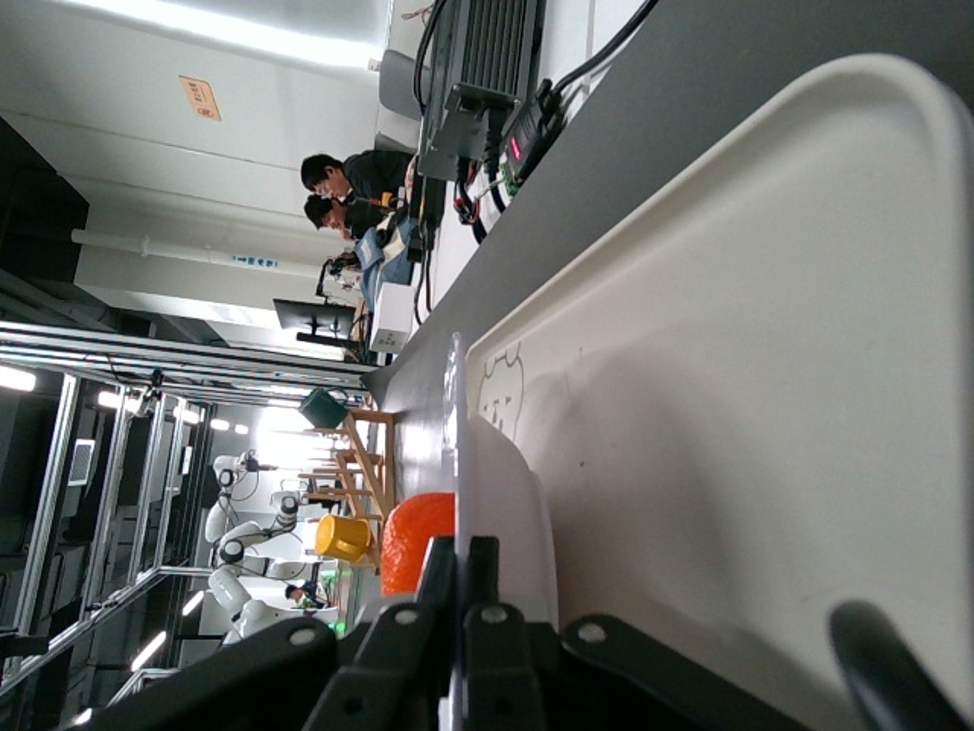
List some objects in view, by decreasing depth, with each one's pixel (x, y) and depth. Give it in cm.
- white box: [394, 303]; 112.0 cm
- dark green bucket: [318, 407]; 111.4 cm
- wooden stool: [341, 469]; 107.6 cm
- yellow bucket: [349, 539]; 95.3 cm
- black power adapter: [534, 127]; 37.0 cm
- orange: [408, 529]; 20.8 cm
- white plastic tray: [743, 413]; 14.8 cm

